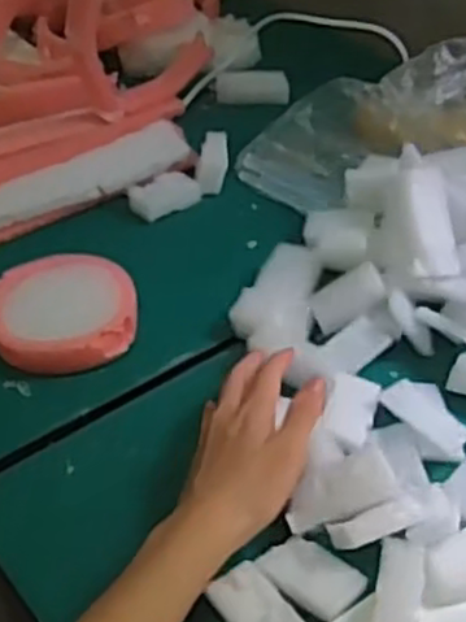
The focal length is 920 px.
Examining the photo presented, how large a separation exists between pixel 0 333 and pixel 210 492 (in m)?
0.198

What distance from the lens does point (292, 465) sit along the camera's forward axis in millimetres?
479

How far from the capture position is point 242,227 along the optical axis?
27.68 inches

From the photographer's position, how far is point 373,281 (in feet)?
1.960

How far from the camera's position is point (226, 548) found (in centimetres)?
44.7

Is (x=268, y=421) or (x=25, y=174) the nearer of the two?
(x=268, y=421)

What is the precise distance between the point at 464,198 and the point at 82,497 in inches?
12.67

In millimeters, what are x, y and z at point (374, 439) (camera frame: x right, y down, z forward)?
(83, 76, 543)

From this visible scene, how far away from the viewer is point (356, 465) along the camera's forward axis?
48.9 cm

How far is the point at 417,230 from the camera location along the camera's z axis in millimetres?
586

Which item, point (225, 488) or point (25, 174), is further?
point (25, 174)

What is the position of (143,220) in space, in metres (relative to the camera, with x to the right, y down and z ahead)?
(-0.070, -0.070, 0.713)

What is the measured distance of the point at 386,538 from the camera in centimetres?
46.3

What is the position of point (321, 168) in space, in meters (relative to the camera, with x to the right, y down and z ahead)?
(0.072, -0.116, 0.754)

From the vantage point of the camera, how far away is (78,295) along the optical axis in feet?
1.973

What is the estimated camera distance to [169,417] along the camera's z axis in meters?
0.563

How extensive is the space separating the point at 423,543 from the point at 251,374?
13.7 cm

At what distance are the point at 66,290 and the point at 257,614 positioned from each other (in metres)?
0.255

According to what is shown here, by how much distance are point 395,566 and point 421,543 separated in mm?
19

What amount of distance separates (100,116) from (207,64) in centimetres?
12.8
